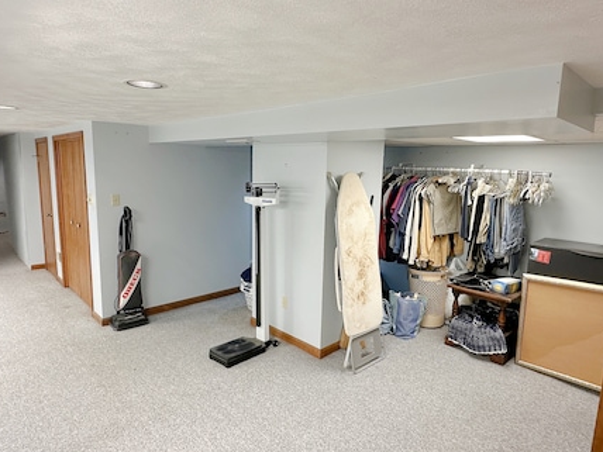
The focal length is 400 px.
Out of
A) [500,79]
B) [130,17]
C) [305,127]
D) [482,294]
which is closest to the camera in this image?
[130,17]

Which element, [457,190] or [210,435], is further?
[457,190]

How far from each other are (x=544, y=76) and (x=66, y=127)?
445 centimetres

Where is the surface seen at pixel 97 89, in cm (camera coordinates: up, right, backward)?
(73, -107, -215)

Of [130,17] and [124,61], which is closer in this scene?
[130,17]

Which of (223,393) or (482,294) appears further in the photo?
(482,294)

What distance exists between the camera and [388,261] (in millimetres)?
4163

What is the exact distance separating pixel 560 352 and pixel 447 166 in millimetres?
2024

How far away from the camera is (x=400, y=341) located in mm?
3694

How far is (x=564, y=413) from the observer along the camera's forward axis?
2650 millimetres

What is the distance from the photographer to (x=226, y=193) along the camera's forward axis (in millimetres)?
4782

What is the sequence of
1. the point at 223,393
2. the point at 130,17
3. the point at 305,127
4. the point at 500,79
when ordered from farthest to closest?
the point at 223,393, the point at 305,127, the point at 500,79, the point at 130,17

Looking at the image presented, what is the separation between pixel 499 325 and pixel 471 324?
0.23 m

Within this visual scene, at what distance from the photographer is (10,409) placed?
8.76 ft

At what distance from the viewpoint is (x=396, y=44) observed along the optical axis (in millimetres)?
1217

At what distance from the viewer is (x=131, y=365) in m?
3.26

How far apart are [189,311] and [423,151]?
315 centimetres

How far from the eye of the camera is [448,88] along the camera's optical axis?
64.8 inches

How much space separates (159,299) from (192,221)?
36.1 inches

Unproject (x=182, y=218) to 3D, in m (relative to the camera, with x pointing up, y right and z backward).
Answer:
(0.08, -1.32, -4.48)

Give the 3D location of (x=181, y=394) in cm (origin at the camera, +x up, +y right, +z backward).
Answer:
(-119, -84, -284)

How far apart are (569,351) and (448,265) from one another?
140 cm

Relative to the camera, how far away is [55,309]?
4.47 metres
